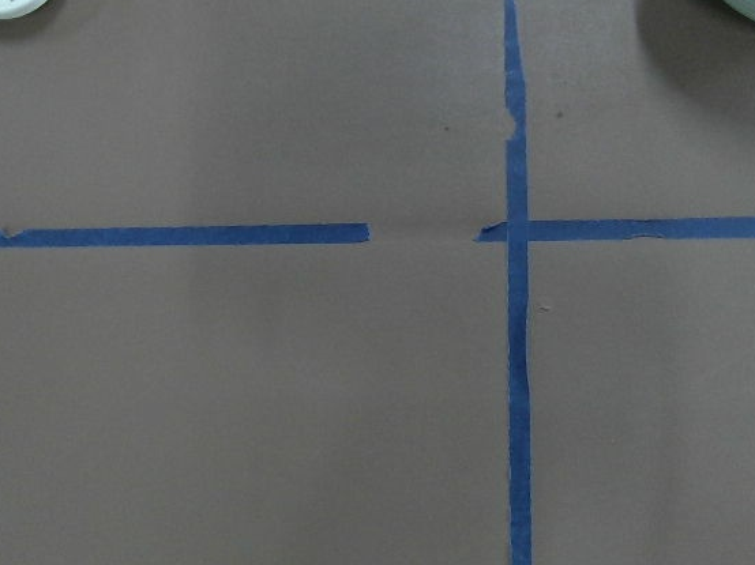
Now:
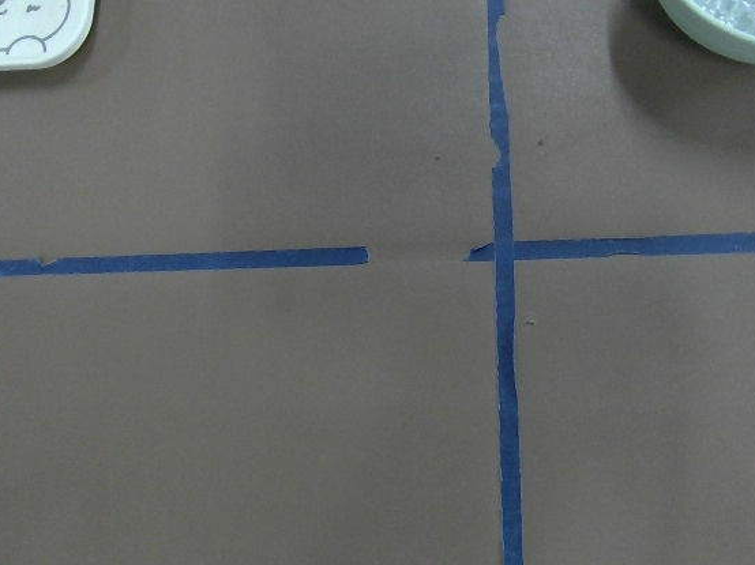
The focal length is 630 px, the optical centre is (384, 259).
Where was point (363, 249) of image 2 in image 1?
[363, 226]
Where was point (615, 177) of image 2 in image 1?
[639, 154]
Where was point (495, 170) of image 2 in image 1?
[509, 143]
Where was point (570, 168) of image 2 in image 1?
[591, 142]
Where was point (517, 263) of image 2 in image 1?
[531, 244]
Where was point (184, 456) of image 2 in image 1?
[164, 449]
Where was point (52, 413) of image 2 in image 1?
[17, 399]
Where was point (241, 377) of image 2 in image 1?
[228, 363]
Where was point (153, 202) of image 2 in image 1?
[132, 169]
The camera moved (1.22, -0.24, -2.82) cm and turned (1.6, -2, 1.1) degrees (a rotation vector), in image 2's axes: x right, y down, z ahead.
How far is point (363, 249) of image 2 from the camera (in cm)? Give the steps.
Same point in image 1: (363, 226)
Lens distortion: small
Without the rotation = (363, 226) rotated by (-1.6, 2, -1.1) degrees = (385, 244)
Disparity in x = 385 - 363 = 22 px
Pixels from centre = 385 - 384 = 1 px
Depth = (focal length × move right - pixels from centre × move ahead) / disparity = (630 × 1.22 - 1 × (-2.82)) / 22 = (768.6 - (-2.82)) / 22 = 771.42 / 22 = 35.1 cm
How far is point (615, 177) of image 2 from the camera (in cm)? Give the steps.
Same point in image 1: (639, 154)
Lens distortion: small
Without the rotation = (639, 154) rotated by (-1.6, 2, -1.1) degrees = (662, 165)
Disparity in x = 662 - 615 = 47 px
Pixels from centre = 662 - 384 = 278 px
Depth = (focal length × move right - pixels from centre × move ahead) / disparity = (630 × 1.22 - 278 × (-2.82)) / 47 = (768.6 - (-783.96)) / 47 = 1552.56 / 47 = 33.0 cm
